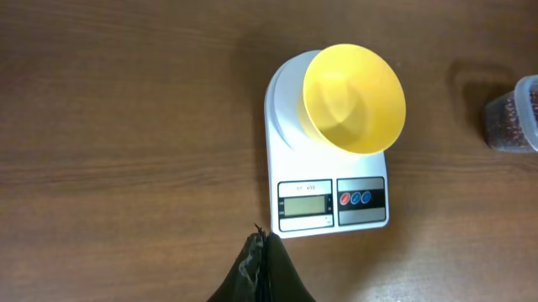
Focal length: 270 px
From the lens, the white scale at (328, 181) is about 12.6 in away.
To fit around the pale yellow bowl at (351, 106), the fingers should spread 4.5 in.
